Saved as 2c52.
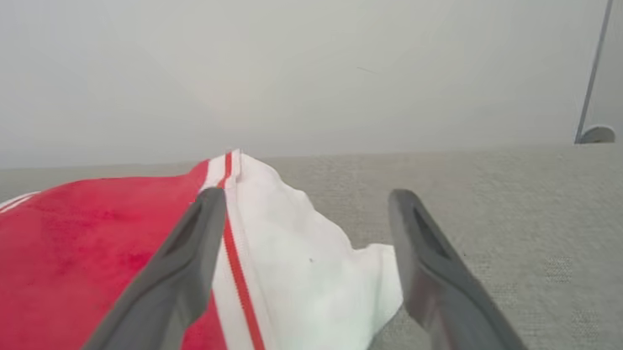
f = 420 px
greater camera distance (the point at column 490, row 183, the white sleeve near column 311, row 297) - The point at column 490, row 183
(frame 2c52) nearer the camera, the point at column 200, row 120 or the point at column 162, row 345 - The point at column 162, row 345
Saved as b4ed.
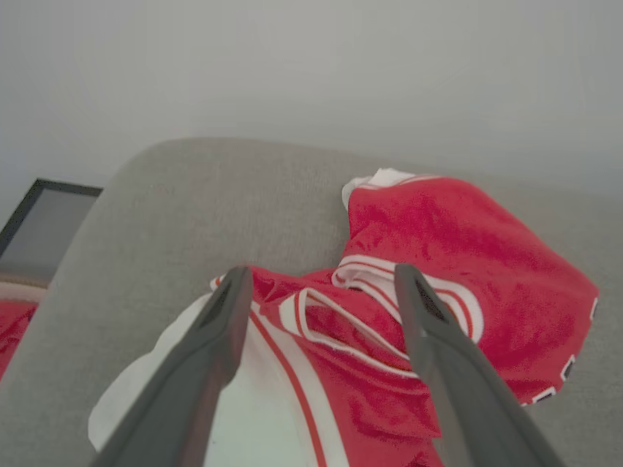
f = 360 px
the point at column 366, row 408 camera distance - 7 in
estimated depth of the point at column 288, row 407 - 7 in
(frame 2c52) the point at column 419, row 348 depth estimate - 7 in
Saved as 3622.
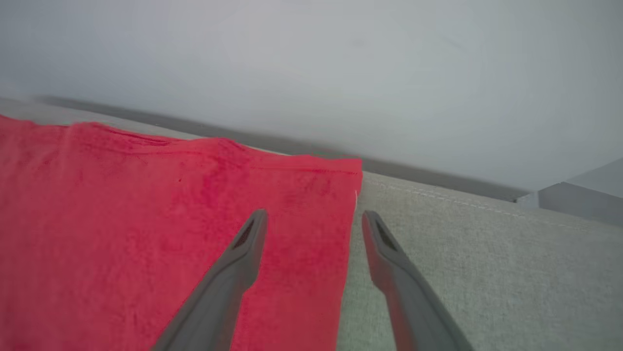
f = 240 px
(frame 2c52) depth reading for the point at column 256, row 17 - 17 in
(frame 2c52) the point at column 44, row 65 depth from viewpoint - 18 in
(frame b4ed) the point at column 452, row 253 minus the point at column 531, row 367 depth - 2 in
